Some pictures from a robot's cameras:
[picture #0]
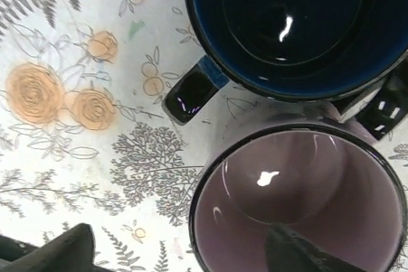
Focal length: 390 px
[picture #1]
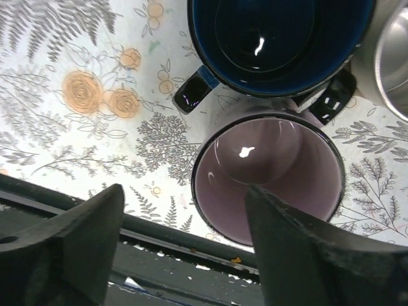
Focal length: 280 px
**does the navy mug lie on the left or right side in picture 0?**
Right

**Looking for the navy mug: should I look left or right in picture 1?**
Right

